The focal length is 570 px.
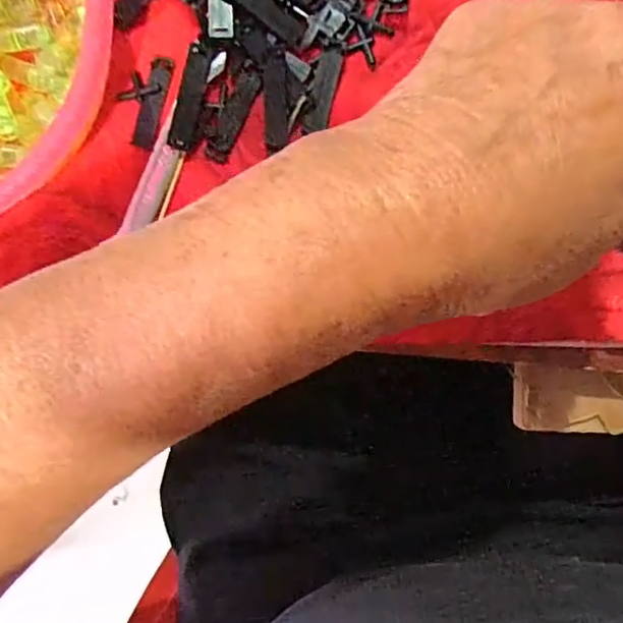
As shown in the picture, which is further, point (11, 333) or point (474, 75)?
point (474, 75)

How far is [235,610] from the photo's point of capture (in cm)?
31.5

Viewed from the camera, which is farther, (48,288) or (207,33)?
(207,33)

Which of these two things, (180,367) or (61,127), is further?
(61,127)

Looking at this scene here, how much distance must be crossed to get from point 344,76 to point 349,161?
0.469ft

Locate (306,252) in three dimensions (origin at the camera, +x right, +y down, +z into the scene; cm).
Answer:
(-0.1, -1.2, 12.1)

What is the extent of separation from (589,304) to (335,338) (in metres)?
0.17

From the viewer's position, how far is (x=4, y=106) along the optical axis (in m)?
0.24

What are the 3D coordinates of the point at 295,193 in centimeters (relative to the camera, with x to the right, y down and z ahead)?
(-0.4, -2.6, 12.7)

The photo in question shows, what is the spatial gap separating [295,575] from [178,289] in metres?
0.25

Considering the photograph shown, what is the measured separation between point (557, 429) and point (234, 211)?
8.26 inches

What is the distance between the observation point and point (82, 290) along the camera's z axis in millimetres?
128

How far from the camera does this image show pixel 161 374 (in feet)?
0.40

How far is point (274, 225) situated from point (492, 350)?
16.4 cm

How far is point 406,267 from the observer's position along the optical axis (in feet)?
0.41

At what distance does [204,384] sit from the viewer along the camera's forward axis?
12.4 centimetres

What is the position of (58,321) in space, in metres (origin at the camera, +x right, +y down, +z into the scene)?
(-0.055, 0.002, 0.124)

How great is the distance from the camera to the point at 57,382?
4.76 inches

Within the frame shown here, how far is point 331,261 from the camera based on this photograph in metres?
0.12

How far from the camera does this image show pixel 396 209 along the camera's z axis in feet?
0.41

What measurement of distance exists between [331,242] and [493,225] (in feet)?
0.12

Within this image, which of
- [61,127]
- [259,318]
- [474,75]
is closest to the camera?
[259,318]

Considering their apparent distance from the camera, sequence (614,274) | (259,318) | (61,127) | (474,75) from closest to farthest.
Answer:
(259,318), (474,75), (61,127), (614,274)
